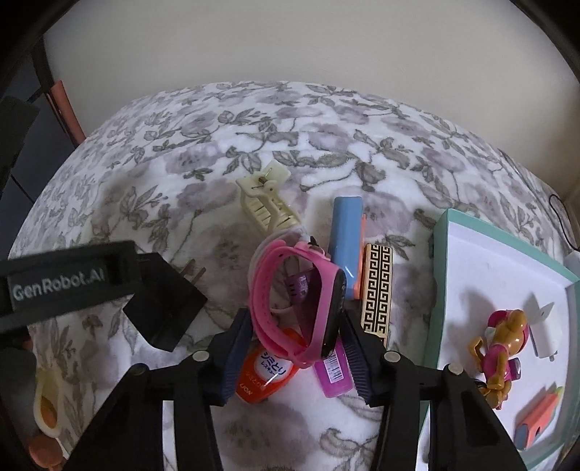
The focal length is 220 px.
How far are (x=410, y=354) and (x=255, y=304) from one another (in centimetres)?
11.1

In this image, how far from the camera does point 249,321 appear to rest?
110 millimetres

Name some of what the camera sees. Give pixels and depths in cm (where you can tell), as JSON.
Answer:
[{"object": "orange tube", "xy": [266, 373], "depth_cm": 11.2}, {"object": "blue box", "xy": [346, 238], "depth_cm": 12.9}, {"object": "purple tube", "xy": [331, 373], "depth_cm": 11.4}, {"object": "white charger", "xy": [543, 330]}, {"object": "teal-rimmed white tray", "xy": [440, 275], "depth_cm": 13.1}, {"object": "gold patterned bar", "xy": [377, 290], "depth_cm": 13.7}]

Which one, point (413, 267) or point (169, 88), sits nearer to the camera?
point (413, 267)

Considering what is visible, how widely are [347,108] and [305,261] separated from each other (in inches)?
11.21

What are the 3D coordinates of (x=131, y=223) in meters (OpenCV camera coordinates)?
(-0.176, -0.035, 0.192)

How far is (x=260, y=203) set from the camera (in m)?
0.168

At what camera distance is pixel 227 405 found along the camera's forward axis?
117mm

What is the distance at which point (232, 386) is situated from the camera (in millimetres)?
77

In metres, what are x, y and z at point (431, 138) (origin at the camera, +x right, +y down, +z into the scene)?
(0.198, -0.169, 0.244)

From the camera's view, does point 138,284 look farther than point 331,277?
No

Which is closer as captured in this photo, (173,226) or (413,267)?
(413,267)

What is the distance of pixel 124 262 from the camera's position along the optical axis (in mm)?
61

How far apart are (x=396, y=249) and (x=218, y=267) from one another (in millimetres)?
141

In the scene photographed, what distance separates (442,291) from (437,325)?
0.89 inches

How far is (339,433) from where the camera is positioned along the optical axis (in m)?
0.107

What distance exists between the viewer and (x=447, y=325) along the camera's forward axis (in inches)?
5.20

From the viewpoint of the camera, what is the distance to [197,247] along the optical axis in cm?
17.4
